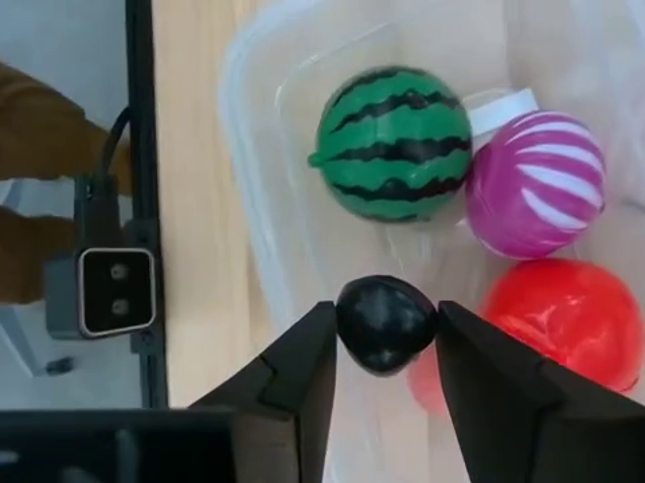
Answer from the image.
Q: Tell me if the green striped ball is wider than 10 cm.
A: nope
